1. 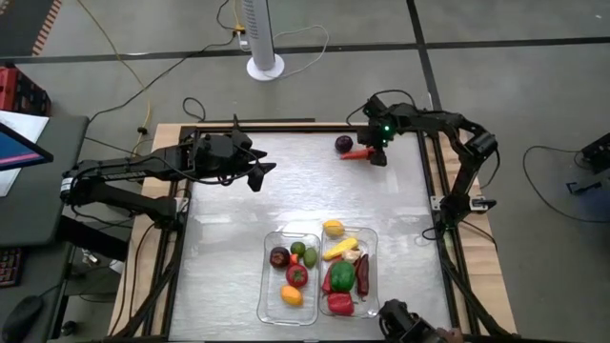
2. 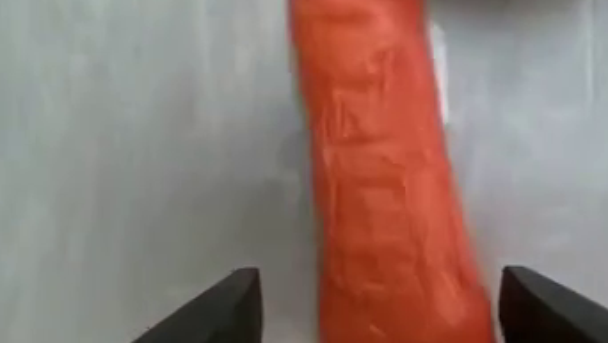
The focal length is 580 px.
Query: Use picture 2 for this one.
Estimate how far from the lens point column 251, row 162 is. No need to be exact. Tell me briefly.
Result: Point column 251, row 162 sits 14 centimetres from the camera.
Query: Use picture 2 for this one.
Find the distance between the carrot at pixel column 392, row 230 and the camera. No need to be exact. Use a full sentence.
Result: The depth of the carrot at pixel column 392, row 230 is 10 centimetres.
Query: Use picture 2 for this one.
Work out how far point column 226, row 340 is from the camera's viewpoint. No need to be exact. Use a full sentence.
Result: The distance between the lens and point column 226, row 340 is 8 centimetres.
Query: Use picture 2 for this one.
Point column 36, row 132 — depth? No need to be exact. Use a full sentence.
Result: Point column 36, row 132 appears at a camera distance of 14 centimetres.
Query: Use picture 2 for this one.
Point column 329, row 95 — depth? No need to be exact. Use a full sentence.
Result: The image puts point column 329, row 95 at a depth of 11 centimetres.
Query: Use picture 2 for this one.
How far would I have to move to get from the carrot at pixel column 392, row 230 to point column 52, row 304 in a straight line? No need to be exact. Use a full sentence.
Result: The direct distance between the carrot at pixel column 392, row 230 and point column 52, row 304 works out to 9 centimetres.
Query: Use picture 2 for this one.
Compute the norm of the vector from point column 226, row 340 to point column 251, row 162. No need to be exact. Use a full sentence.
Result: A straight line from point column 226, row 340 to point column 251, row 162 would be 7 centimetres long.
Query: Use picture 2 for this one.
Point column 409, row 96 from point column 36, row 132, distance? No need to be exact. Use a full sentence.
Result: In the real scene, point column 409, row 96 and point column 36, row 132 are separated by 9 centimetres, point to point.
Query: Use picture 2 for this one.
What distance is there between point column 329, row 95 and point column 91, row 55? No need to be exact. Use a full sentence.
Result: The direct distance between point column 329, row 95 and point column 91, row 55 works out to 7 centimetres.
